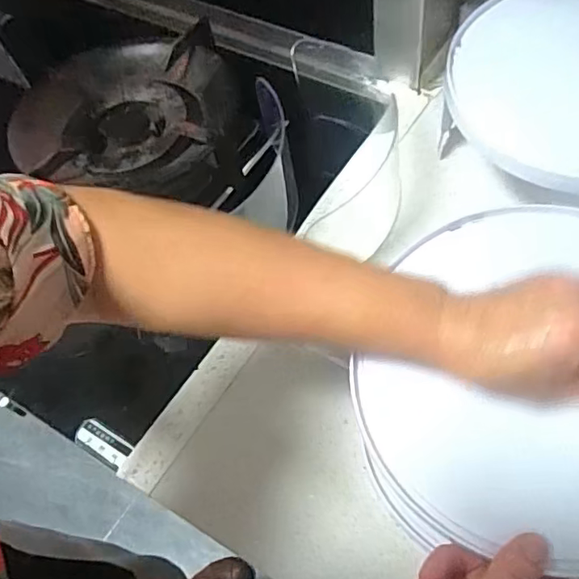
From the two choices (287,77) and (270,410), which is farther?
(287,77)

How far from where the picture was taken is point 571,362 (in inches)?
10.00

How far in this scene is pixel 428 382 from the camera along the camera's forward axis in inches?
12.71

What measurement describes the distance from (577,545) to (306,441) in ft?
0.733

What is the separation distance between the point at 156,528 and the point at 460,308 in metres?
1.118

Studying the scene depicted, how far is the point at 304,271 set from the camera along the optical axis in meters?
0.293

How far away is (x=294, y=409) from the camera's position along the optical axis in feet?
1.471

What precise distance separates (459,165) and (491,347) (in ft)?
1.096

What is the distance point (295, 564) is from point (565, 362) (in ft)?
0.808

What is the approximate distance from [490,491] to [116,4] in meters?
0.818

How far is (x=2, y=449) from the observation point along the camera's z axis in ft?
4.365

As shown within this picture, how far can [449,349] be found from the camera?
28.1cm

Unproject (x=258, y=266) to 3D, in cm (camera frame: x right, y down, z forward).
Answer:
(-1.6, -1.1, 29.3)

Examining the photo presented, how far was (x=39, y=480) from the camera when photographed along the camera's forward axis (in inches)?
50.61

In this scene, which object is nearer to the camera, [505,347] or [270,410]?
[505,347]

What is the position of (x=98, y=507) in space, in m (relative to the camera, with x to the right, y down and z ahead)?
(-0.446, 0.516, 1.227)

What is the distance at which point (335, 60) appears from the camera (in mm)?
668

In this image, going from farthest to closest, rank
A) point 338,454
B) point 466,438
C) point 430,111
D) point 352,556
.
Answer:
point 430,111
point 338,454
point 352,556
point 466,438

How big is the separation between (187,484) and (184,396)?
78 millimetres

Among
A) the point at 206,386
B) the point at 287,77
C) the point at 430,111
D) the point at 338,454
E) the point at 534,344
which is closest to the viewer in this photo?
the point at 534,344

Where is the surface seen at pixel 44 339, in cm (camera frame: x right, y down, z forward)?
(-12.6, 2.8, 28.6)

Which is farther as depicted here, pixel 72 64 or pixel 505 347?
pixel 72 64

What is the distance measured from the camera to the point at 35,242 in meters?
0.261
